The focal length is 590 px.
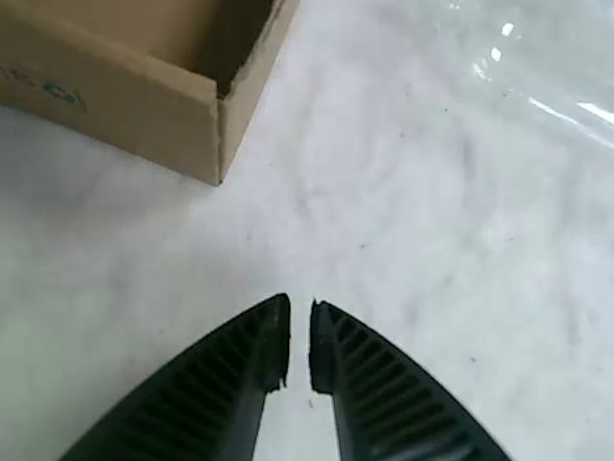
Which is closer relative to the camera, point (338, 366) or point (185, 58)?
point (338, 366)

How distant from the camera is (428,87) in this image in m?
0.205

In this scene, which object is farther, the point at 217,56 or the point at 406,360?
the point at 217,56

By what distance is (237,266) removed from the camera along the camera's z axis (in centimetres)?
17.6

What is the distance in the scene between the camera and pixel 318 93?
0.198 meters

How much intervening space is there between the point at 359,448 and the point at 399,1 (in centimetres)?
17.2

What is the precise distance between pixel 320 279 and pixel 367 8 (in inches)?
3.98

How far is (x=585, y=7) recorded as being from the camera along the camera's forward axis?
0.740 feet

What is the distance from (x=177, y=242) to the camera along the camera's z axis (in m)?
0.177

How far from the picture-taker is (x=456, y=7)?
21.7 centimetres

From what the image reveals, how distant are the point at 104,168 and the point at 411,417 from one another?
125mm

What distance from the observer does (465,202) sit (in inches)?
7.59

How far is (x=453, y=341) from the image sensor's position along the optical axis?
6.99 inches

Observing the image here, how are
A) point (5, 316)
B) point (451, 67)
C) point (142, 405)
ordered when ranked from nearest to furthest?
point (142, 405) < point (5, 316) < point (451, 67)

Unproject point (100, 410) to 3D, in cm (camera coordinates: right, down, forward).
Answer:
(-5.6, 4.9, 16.0)

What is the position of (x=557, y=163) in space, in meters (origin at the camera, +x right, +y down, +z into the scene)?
(0.086, -0.023, 0.202)

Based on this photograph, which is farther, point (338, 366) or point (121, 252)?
point (121, 252)

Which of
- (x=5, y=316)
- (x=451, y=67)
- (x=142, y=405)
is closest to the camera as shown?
(x=142, y=405)

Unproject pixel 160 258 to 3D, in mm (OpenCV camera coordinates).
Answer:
(-43, 8, 174)

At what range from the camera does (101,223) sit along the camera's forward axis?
175 mm

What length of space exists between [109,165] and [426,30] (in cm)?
11.9

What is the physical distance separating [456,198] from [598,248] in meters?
0.051
